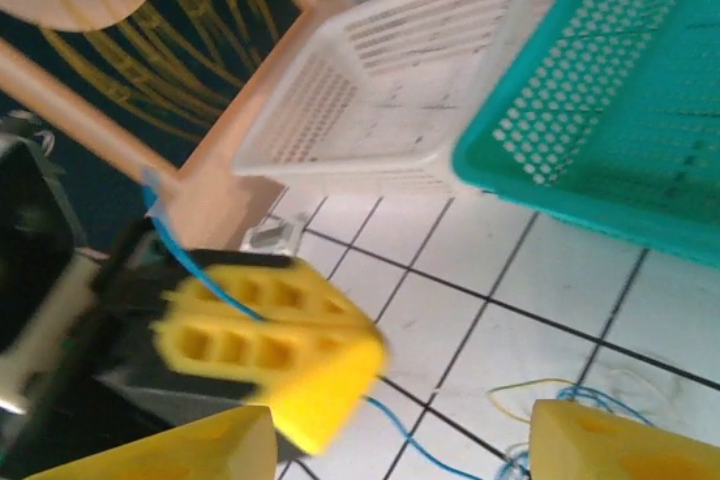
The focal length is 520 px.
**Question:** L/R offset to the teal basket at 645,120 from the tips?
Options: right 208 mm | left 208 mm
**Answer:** right 208 mm

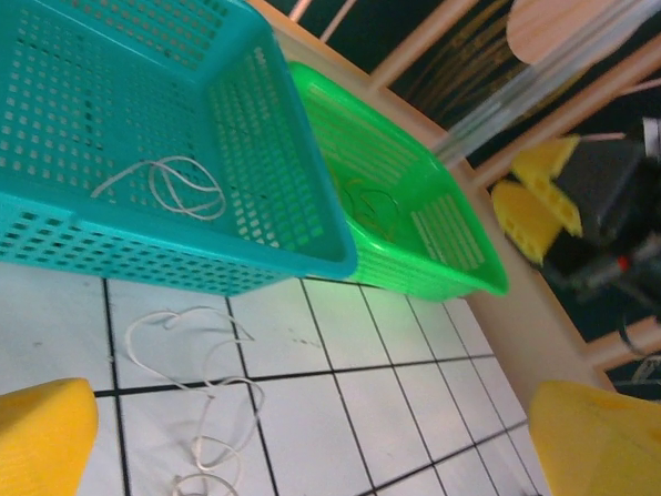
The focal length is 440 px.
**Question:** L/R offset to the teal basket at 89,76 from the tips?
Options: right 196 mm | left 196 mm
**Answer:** left 196 mm

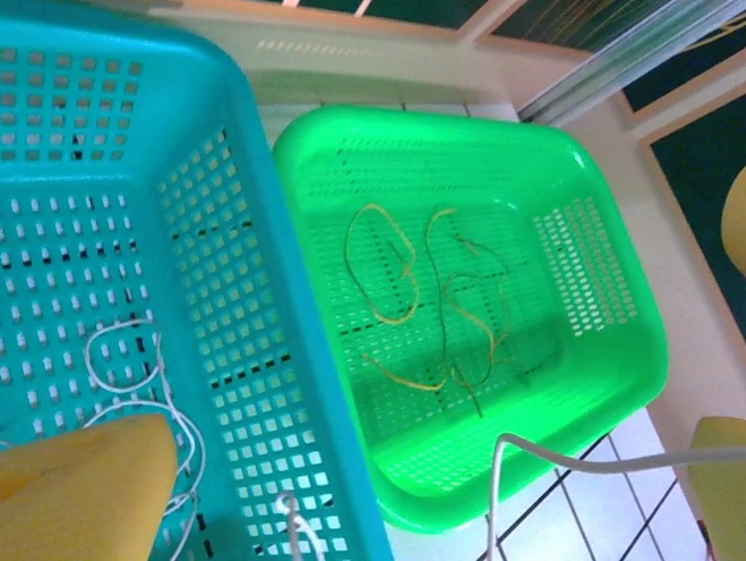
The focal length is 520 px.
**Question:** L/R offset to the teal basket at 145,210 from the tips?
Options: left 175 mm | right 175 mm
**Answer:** left 175 mm

